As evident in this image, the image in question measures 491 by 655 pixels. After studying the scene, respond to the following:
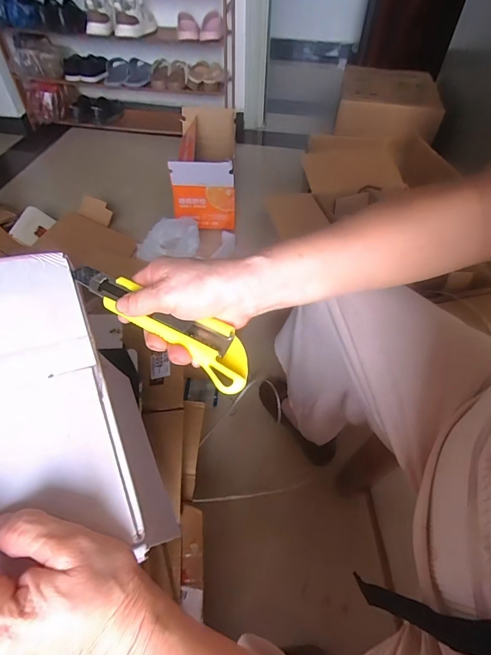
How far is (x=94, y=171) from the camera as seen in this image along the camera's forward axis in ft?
5.667

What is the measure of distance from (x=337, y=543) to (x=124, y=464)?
62.9 centimetres

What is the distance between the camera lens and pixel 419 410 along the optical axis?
0.422 meters

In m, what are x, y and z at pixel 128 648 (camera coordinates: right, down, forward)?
(-0.063, 0.173, 0.194)

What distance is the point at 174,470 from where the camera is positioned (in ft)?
1.996

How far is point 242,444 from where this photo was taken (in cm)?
82.0

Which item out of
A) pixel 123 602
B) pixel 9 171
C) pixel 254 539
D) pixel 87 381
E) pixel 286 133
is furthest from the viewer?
pixel 286 133

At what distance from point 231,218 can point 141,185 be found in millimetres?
834

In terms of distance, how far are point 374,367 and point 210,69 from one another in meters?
1.564

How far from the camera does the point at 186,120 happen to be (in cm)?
130.2

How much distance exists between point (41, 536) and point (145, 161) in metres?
1.876

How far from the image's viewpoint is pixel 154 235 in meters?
1.156

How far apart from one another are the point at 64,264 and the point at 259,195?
164.7 cm

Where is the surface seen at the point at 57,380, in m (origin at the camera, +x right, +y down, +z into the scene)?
(-0.141, 0.040, 0.269)

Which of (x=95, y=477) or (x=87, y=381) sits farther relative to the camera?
(x=87, y=381)

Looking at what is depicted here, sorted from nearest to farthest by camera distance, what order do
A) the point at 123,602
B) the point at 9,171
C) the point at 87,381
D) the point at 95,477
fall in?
the point at 123,602
the point at 95,477
the point at 87,381
the point at 9,171

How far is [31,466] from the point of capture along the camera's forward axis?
236mm

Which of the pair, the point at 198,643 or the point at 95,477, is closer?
the point at 198,643

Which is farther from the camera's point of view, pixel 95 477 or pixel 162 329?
pixel 162 329

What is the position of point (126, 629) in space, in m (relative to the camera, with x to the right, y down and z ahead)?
(-0.064, 0.163, 0.193)

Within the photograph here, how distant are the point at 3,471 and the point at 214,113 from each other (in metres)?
1.366

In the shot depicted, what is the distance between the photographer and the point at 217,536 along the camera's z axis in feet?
2.286

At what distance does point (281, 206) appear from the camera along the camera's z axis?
1014 mm
